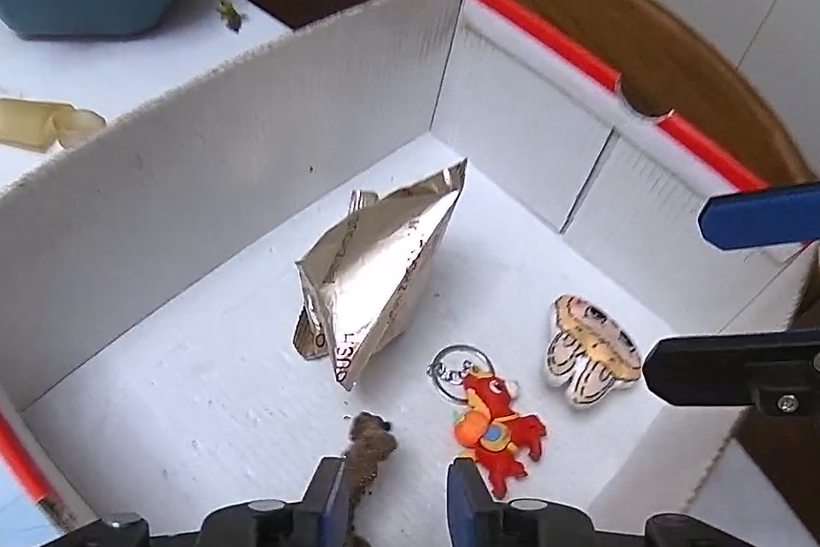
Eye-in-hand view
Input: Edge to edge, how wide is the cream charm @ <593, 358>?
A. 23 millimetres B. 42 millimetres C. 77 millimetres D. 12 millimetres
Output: B
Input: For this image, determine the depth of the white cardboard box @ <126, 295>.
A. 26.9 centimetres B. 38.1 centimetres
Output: A
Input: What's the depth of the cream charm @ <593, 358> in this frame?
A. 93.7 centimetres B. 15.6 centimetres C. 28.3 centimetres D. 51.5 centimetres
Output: C
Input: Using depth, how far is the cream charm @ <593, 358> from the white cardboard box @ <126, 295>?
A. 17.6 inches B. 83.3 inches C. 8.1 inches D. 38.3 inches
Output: C
